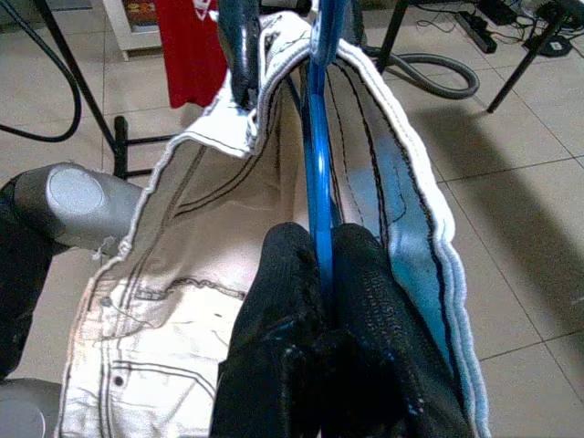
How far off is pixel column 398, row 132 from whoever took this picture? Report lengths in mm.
77 mm
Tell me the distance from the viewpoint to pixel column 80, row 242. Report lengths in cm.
37.5 cm
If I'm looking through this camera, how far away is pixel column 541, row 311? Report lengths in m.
0.959 m
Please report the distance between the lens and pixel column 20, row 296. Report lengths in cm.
30.2 cm
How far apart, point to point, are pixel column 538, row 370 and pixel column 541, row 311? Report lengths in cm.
15.1 cm
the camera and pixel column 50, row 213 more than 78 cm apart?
No
